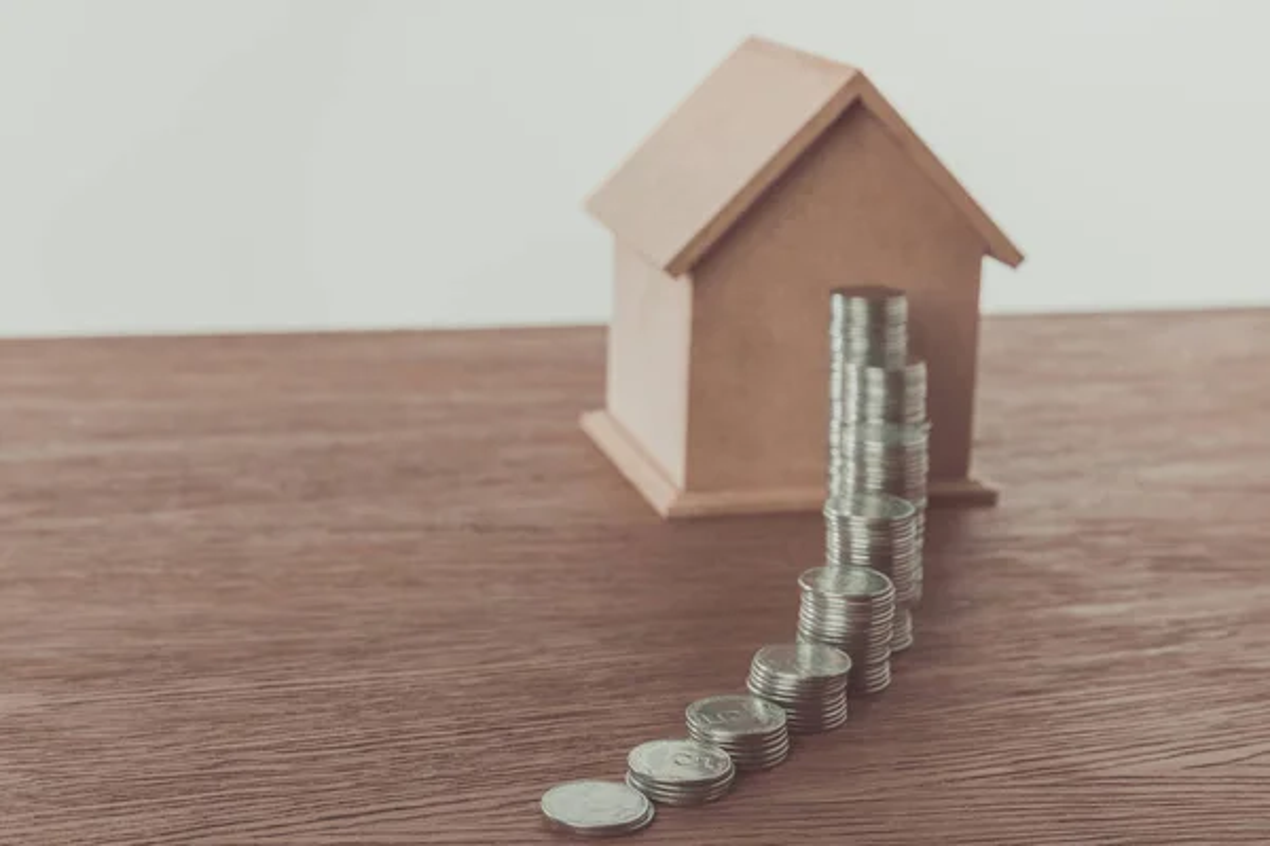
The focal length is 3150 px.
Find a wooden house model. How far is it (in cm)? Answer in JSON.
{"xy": [769, 280], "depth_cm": 94.3}
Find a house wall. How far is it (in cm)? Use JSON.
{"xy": [790, 309], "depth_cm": 94.7}
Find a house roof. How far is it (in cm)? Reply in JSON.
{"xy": [748, 153], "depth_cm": 94.6}
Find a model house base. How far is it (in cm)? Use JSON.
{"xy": [735, 500], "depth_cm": 95.0}
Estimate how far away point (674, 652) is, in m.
0.831
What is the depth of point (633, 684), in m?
0.808
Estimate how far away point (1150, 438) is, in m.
1.059
